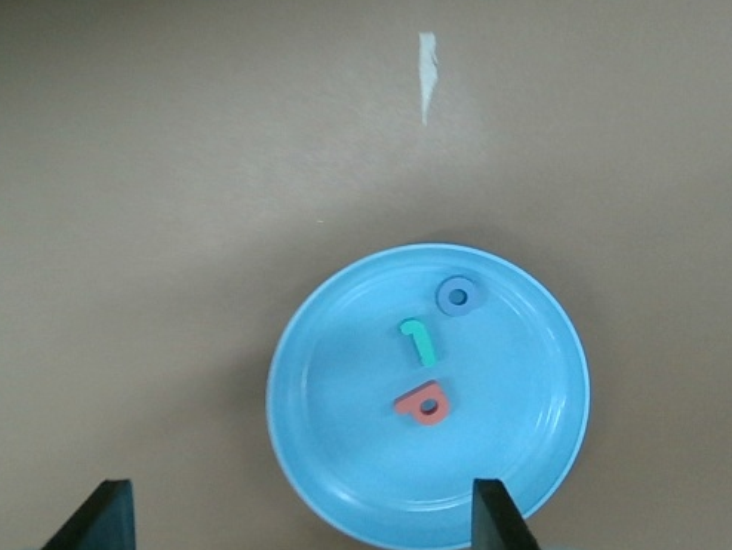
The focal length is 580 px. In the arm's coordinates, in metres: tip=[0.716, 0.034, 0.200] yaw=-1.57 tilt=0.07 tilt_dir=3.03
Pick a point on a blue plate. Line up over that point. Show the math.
Blue plate: at (430, 375)
Where the gripper would land: (327, 325)
Offset right in the picture: about 0.065 m
Offset up in the picture: about -0.034 m
Picture right, in the arm's axes = (cos(yaw), sin(yaw)) = (cos(-1.57), sin(-1.57)) = (0.001, -1.000)
Picture up, in the arm's axes = (-sin(yaw), cos(yaw)) = (1.000, 0.001)
Move = offset right * picture right + offset up * picture up = 0.065 * (0.001, -1.000) + (-0.034) * (1.000, 0.001) = (-0.034, -0.065) m
Goal = tip + move = (0.716, 0.034) + (-0.034, -0.065) = (0.682, -0.031) m
Distance to move = sqrt((-0.034)^2 + (-0.065)^2) = 0.073 m
Lined up already (within 0.02 m)? 0.073 >= 0.02, so no
